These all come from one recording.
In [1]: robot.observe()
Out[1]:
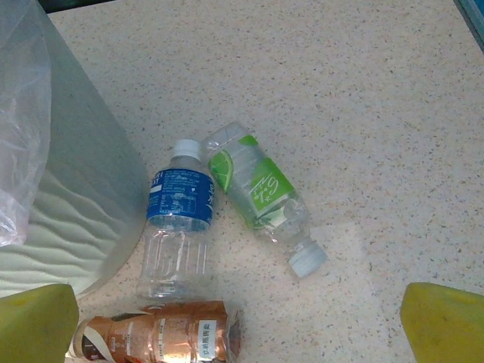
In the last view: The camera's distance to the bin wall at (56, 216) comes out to 21.0cm.
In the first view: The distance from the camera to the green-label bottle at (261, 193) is 29.9cm.
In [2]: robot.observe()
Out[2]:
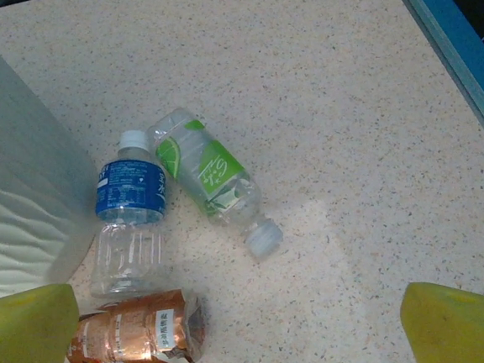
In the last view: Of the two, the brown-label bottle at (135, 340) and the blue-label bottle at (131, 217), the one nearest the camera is the brown-label bottle.
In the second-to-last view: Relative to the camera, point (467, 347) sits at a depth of 7.1cm.
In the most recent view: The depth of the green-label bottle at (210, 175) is 29.3cm.
